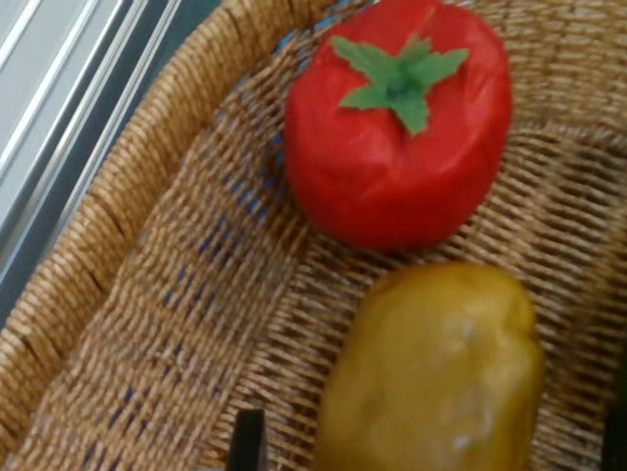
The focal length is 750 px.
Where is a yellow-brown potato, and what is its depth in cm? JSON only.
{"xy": [432, 400], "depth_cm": 19.4}
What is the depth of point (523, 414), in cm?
19.8
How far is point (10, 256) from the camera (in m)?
0.35
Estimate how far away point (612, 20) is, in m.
0.26
